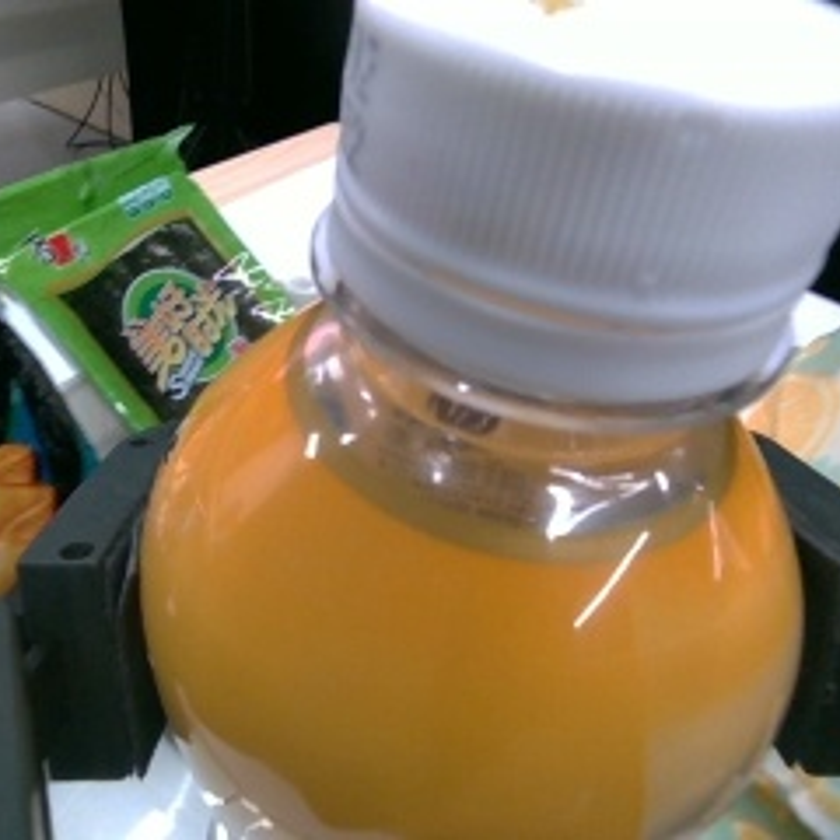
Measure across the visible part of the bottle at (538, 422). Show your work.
Actual size ≈ 4.9 cm
Edges: (232, 368), (759, 462)
Size in pixels = √((759 − 232)² + (462 − 368)²) = 535 px
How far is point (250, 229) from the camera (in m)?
0.48
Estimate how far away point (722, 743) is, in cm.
6.1
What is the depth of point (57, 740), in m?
0.07
